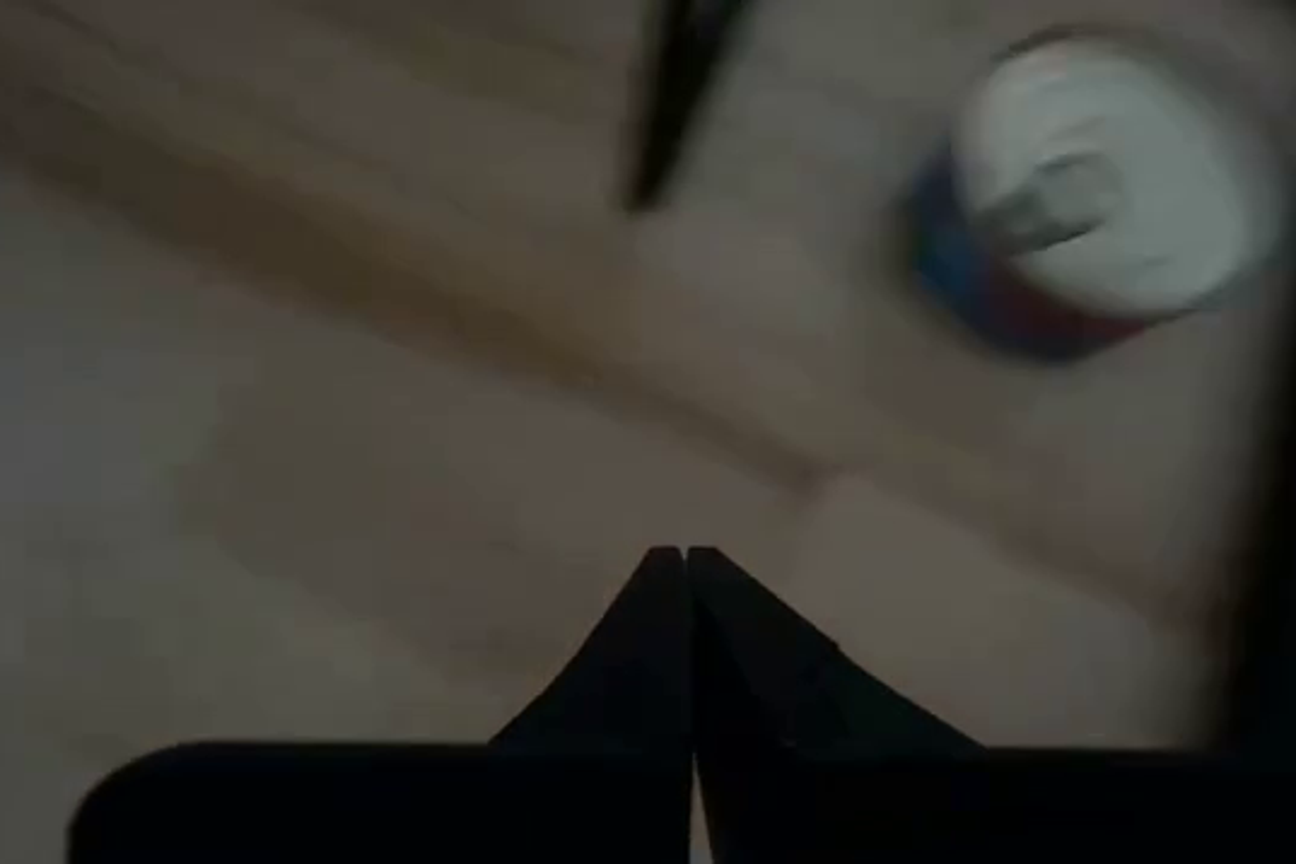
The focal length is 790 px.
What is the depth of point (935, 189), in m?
0.219
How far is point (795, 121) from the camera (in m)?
0.248
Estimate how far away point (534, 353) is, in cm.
21.9
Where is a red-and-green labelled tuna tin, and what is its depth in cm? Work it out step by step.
Position in the image: (1099, 196)
Edges: (964, 107), (1211, 300)
Size in pixels = √((1211 − 964)² + (300 − 107)²) = 313 px
Real size ≈ 7.9 cm
Distance = focal length × real size ÷ size in pixels = 790 × 7.9 ÷ 313 = 19.9 cm
